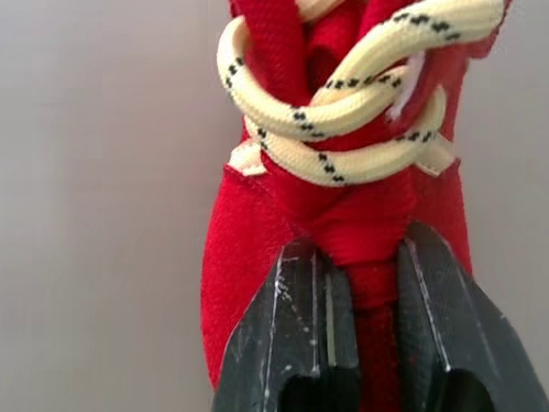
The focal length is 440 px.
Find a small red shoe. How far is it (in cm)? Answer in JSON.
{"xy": [349, 43], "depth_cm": 6.9}
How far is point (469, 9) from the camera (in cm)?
6.0
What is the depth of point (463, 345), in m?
0.060
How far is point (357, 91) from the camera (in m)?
0.064
